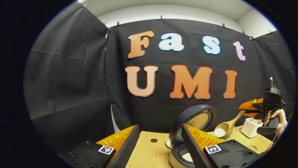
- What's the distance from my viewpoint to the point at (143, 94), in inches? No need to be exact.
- Roughly 35 inches from the viewpoint.
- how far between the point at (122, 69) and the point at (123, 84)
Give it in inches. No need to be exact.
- roughly 7 inches
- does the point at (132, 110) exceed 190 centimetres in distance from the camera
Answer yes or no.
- no
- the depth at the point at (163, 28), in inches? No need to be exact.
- Estimated at 31 inches.
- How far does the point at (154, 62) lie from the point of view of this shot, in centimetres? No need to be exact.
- I'd estimate 82 centimetres.
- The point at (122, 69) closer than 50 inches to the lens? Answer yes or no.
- yes
